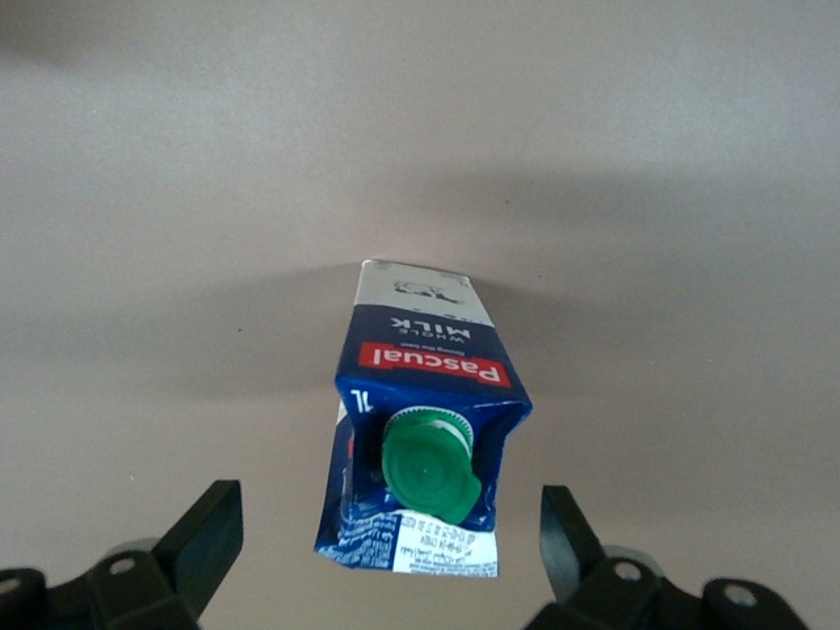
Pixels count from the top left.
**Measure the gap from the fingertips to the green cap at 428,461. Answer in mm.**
20 mm

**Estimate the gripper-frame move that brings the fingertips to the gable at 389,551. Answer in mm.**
Left by 2 mm, then down by 21 mm, then forward by 14 mm

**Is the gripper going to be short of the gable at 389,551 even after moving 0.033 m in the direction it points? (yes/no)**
No

